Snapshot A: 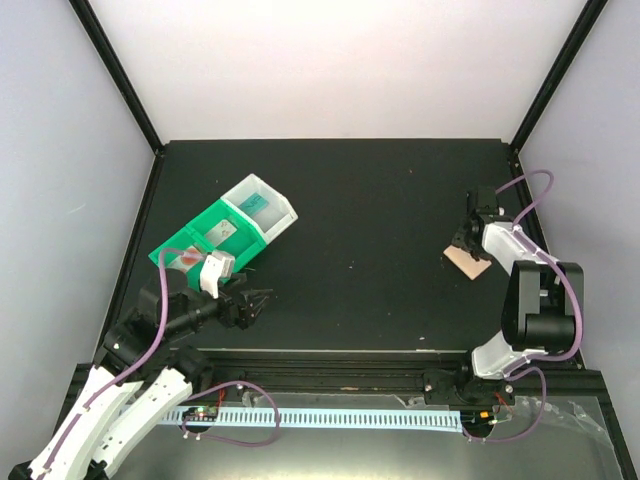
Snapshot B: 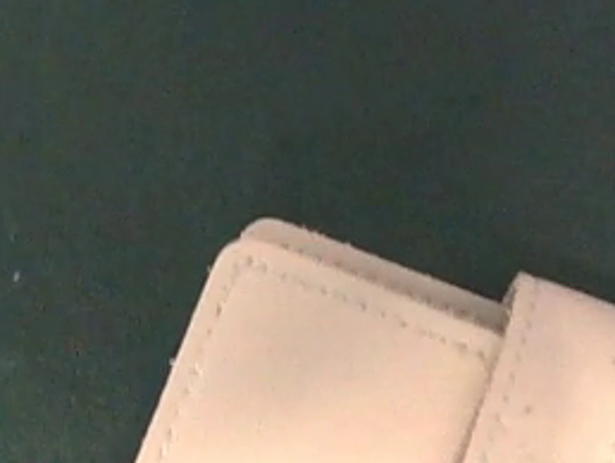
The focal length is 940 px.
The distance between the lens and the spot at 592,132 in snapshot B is 14 cm.
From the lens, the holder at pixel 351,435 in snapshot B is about 13 cm away.
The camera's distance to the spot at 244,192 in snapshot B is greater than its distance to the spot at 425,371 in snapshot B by 2 cm.
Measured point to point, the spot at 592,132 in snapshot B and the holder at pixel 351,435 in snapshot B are 6 cm apart.
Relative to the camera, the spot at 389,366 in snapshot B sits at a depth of 13 cm.
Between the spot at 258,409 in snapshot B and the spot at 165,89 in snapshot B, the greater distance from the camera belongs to the spot at 165,89 in snapshot B.
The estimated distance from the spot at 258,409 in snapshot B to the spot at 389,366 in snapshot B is 2 cm.
